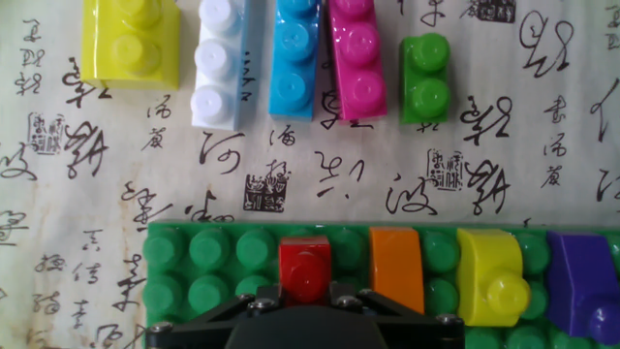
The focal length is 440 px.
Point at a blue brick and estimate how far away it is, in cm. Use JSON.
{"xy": [285, 90], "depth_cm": 28.0}
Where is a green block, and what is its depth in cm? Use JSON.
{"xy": [424, 49], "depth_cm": 30.1}
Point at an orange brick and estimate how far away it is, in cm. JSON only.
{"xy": [397, 282], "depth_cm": 28.4}
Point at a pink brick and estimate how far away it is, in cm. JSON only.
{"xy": [360, 82], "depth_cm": 28.1}
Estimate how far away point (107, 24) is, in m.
0.290
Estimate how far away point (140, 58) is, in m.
0.282
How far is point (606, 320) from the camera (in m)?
0.265
